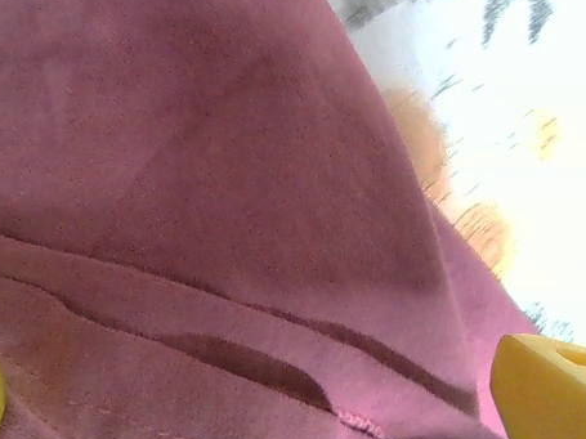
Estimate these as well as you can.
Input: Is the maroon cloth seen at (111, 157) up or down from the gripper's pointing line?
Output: up
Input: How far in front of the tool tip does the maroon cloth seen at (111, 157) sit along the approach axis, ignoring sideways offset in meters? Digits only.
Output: 0.033
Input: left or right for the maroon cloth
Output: left
